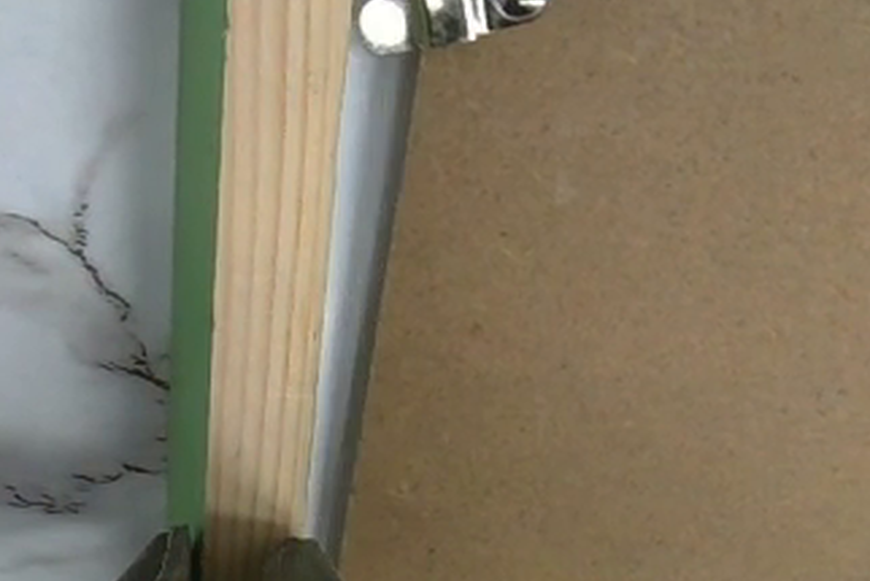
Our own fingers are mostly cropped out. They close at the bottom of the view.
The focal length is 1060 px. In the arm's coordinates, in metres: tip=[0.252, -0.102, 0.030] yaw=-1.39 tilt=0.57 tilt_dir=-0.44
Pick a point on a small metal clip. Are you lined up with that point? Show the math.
Small metal clip: at (452, 12)
Going straight down, the gripper lands at: (227, 549)
Error right in the image ≈ 0.037 m
Error up in the image ≈ 0.071 m
Image right, in the arm's axes = (cos(yaw), sin(yaw)) = (cos(-1.39), sin(-1.39)) = (0.180, -0.984)
Image up, in the arm's axes = (-sin(yaw), cos(yaw)) = (0.984, 0.180)
Move = error right * image right + error up * image up = 0.037 * (0.180, -0.984) + 0.071 * (0.984, 0.180) = (0.077, -0.024) m
New position = tip + move = (0.252, -0.102) + (0.077, -0.024) = (0.329, -0.126) m
Distance to move = sqrt(0.077^2 + (-0.024)^2) = 0.081 m
Lined up (within 0.02 m)? 0.081 >= 0.02, so no
